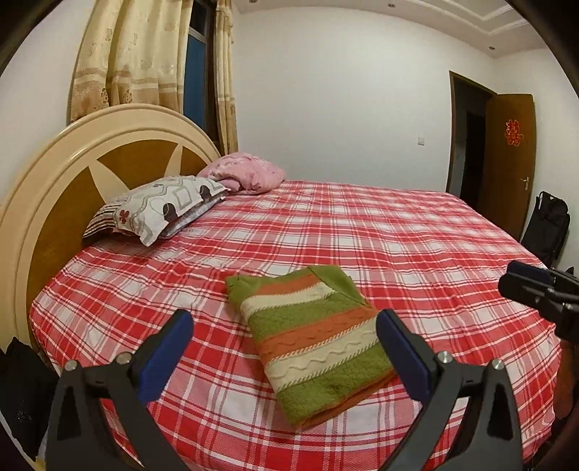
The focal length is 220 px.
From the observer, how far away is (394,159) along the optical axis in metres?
2.064

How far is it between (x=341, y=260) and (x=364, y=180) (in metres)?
1.932

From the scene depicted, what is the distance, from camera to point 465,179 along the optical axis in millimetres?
3088

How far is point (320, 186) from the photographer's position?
1.369 metres

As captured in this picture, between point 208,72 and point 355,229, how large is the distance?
1.759 metres

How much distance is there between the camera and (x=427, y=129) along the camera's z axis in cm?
184.2

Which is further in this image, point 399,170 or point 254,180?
point 399,170

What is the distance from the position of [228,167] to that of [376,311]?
3.739 feet

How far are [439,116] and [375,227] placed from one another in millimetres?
2262

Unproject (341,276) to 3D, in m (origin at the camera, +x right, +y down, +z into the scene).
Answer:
(0.112, 0.058, 0.413)

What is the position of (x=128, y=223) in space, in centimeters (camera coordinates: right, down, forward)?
(-46.5, -7.1, 54.5)

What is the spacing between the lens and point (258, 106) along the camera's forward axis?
1.872 m

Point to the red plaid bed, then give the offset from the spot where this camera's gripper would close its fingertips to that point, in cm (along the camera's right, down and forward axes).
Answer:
(416, 232), offset (50.5, -8.8, 59.8)

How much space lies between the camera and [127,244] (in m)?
0.634

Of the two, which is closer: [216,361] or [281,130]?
[216,361]

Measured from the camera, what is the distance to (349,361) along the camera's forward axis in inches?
10.14

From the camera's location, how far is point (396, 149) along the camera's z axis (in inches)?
79.32

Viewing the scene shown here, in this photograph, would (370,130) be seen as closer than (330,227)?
No

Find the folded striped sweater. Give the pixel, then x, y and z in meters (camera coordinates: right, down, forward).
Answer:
(311, 339), at (0.038, 0.126, 0.280)
